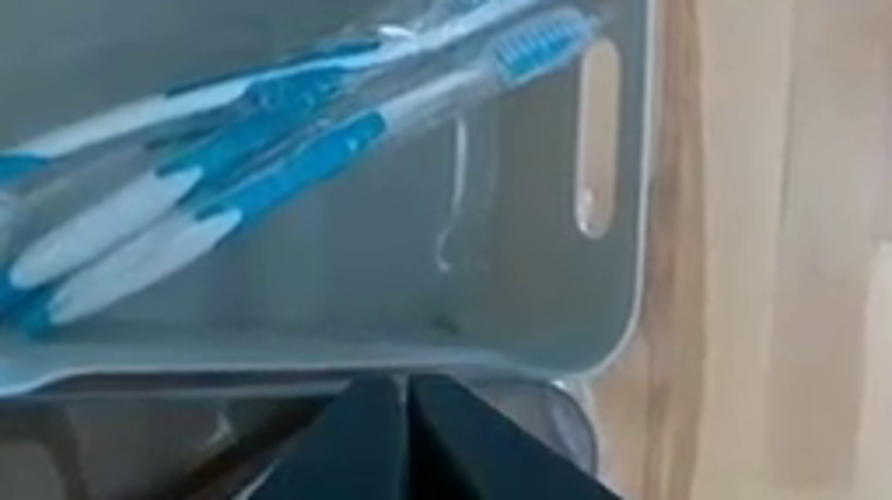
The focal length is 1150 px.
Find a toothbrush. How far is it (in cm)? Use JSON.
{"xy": [547, 40], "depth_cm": 31.8}
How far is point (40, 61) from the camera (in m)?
0.341
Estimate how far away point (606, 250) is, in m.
0.329
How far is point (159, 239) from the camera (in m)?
0.319
